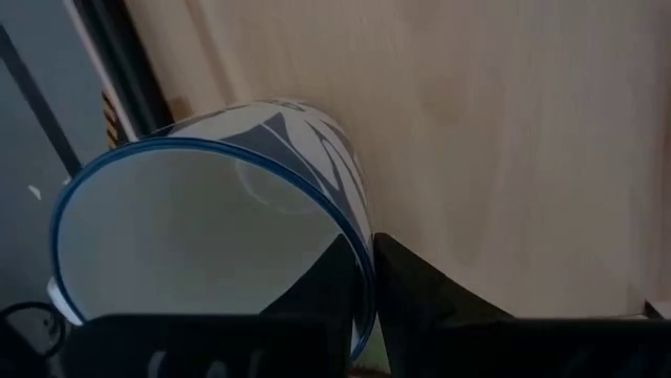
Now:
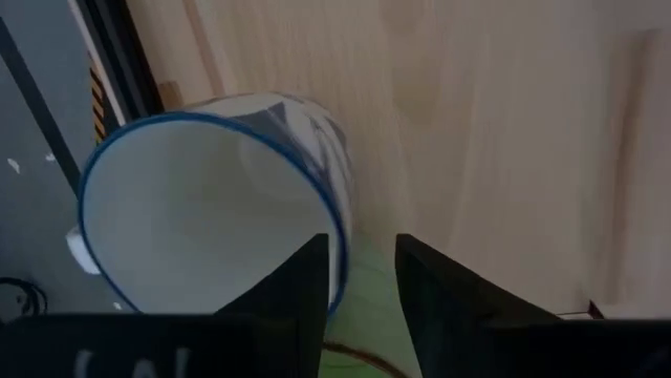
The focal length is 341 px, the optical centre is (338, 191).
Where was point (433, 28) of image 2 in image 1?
[457, 19]
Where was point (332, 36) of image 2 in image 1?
[348, 35]
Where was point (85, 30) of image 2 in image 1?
[92, 51]
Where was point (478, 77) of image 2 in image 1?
[509, 67]
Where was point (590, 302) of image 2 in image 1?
[647, 305]
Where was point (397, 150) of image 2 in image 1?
[424, 152]
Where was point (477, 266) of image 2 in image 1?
[517, 271]
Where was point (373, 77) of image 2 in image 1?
[394, 76]
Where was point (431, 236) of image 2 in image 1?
[465, 242]
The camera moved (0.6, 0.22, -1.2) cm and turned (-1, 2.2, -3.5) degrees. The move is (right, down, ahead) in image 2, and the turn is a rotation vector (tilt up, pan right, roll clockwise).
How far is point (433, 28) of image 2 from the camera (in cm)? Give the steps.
Same point in image 1: (457, 19)
Lens distortion: small
Corrected for the turn = (457, 19) rotated by (1, -2.2, 3.5) degrees = (454, 21)
Shift in x = 454 - 433 = 21 px
Pixels from centre = 454 - 338 = 116 px
Depth = (focal length * move right - pixels from centre * move ahead) / shift = (341 * 0.6 - 116 * (-1.2)) / 21 = (204.6 - (-139.2)) / 21 = 343.8 / 21 = 16.4 cm
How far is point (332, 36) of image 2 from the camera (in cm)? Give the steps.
Same point in image 1: (348, 35)
Lens distortion: small
Corrected for the turn = (348, 35) rotated by (1, -2.2, 3.5) degrees = (345, 28)
Shift in x = 345 - 332 = 13 px
Pixels from centre = 345 - 338 = 7 px
Depth = (focal length * move right - pixels from centre * move ahead) / shift = (341 * 0.6 - 7 * (-1.2)) / 13 = (204.6 - (-8.4)) / 13 = 213 / 13 = 16.4 cm
